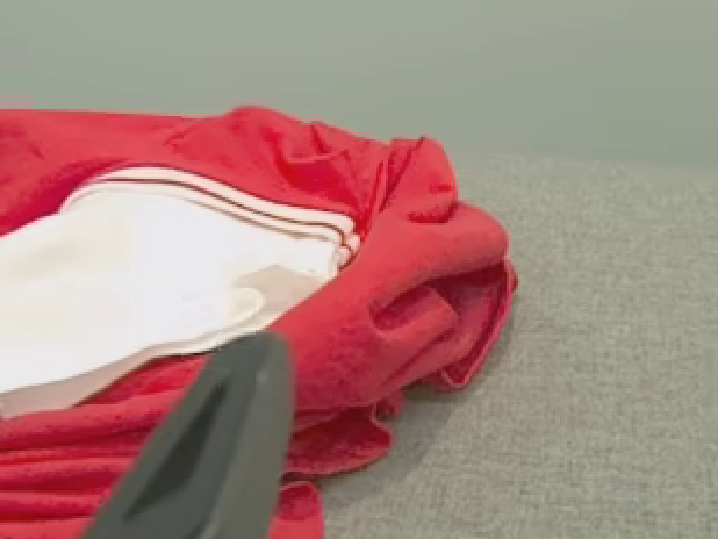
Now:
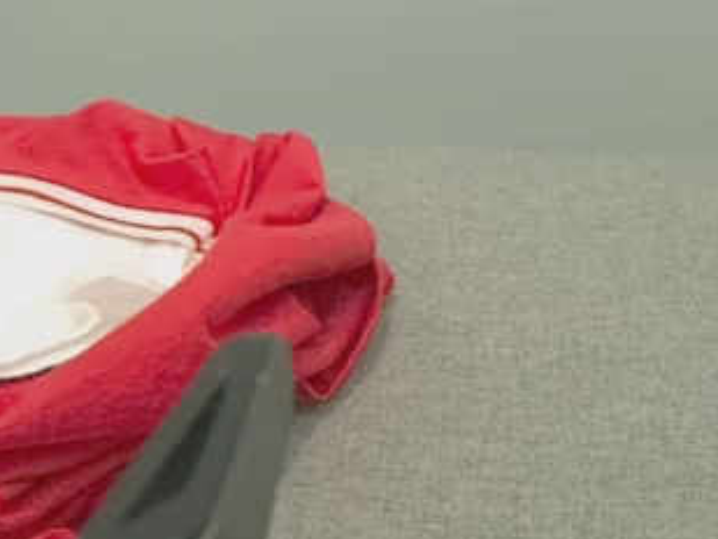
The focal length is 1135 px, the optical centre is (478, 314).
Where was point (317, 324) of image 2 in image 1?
[455, 316]
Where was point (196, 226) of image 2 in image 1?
[340, 222]
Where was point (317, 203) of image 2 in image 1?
[450, 205]
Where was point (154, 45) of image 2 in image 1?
[256, 51]
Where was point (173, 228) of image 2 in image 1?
[320, 224]
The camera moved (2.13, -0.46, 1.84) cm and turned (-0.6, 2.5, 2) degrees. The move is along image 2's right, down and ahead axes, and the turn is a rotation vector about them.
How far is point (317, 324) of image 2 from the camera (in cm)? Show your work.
Same point in image 1: (455, 316)
Lens distortion: small
Without the rotation = (455, 316) rotated by (0.6, -2.5, -2) degrees = (405, 306)
Parallax in x = 405 - 317 = 88 px
Pixels from centre = 405 - 478 = -73 px
Depth = (focal length × move right - pixels from centre × move ahead) / parallax = (1135 × 2.13 - (-73) × 1.84) / 88 = (2417.55 - (-134.32)) / 88 = 2551.87 / 88 = 29.0 cm
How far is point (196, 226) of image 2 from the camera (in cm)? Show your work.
Same point in image 1: (340, 222)
Lens distortion: small
Without the rotation = (340, 222) rotated by (0.6, -2.5, -2) degrees = (286, 215)
Parallax in x = 286 - 196 = 90 px
Pixels from centre = 286 - 478 = -192 px
Depth = (focal length × move right - pixels from centre × move ahead) / parallax = (1135 × 2.13 - (-192) × 1.84) / 90 = (2417.55 - (-353.28)) / 90 = 2770.83 / 90 = 30.8 cm
